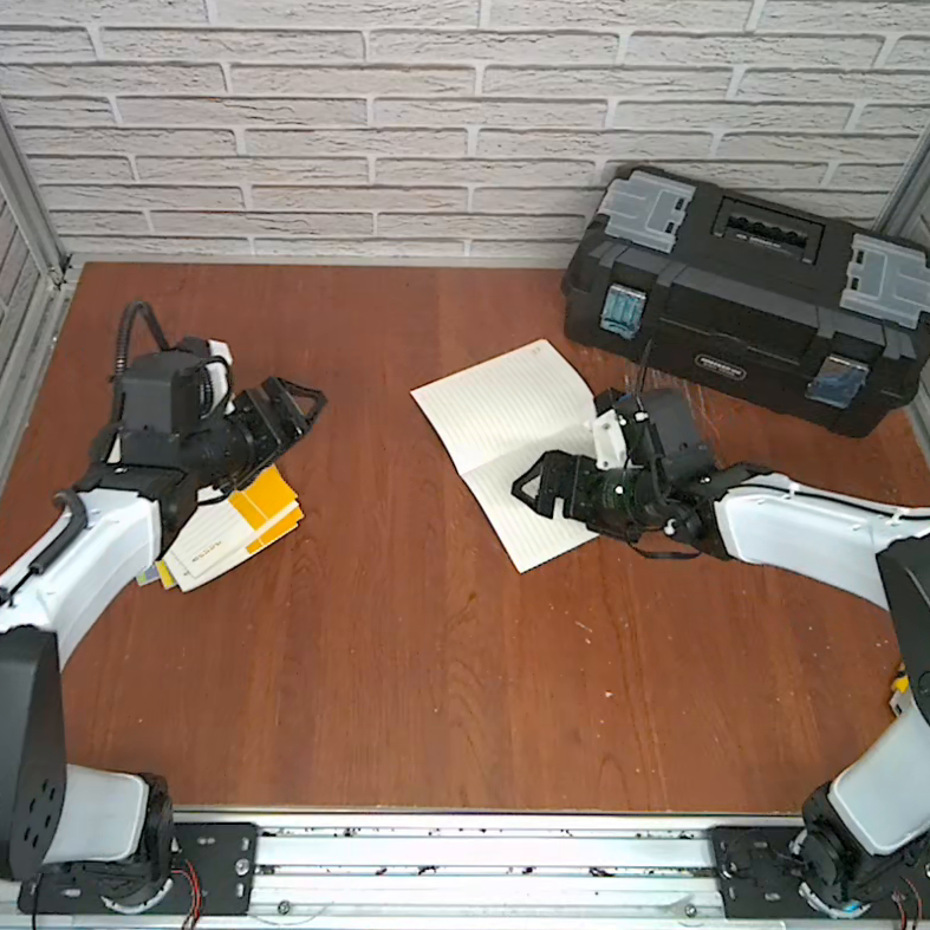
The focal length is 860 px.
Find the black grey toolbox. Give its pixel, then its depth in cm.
(831, 320), 94.4 cm
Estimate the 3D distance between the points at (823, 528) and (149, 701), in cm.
65.0
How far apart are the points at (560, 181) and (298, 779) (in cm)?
79.4
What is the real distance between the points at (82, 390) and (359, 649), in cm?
49.6
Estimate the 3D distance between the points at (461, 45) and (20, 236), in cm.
65.8
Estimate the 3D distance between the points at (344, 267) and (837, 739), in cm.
83.0
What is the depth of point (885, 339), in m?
0.930
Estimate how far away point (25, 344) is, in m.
1.191
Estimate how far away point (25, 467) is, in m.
1.024
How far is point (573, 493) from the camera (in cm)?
83.5
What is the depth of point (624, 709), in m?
0.848
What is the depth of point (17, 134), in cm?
110.2
